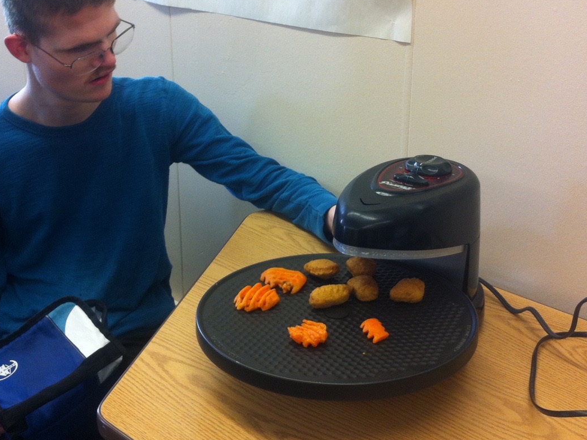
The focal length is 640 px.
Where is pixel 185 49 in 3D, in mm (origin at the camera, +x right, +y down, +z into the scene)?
(-203, -321, 1183)

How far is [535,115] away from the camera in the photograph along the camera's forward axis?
2.68ft

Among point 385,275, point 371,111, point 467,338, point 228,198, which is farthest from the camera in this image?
point 228,198

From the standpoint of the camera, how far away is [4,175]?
3.30ft

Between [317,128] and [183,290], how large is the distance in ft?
1.98

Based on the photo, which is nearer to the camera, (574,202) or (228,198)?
(574,202)

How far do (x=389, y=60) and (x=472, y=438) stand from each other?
526 millimetres

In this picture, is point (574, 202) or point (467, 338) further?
point (574, 202)

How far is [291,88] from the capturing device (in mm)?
1059

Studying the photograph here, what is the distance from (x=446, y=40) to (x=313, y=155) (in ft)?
1.04

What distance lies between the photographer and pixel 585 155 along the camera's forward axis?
80 cm

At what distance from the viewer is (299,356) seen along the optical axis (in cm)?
67

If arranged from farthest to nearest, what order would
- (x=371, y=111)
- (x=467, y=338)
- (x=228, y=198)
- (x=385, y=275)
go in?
1. (x=228, y=198)
2. (x=371, y=111)
3. (x=385, y=275)
4. (x=467, y=338)

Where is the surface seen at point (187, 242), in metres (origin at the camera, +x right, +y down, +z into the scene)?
(-0.23, 0.05, 1.40)

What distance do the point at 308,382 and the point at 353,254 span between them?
5.7 inches

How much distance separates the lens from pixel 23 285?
109 cm

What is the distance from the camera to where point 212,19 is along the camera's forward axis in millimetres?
1115

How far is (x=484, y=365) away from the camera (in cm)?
75

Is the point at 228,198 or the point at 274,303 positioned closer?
the point at 274,303

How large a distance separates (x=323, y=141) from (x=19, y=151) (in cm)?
48

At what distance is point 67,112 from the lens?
101 cm

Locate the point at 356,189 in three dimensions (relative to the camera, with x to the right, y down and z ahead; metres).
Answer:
(0.07, -0.03, 0.72)

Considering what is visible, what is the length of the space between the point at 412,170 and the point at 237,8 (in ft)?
1.63
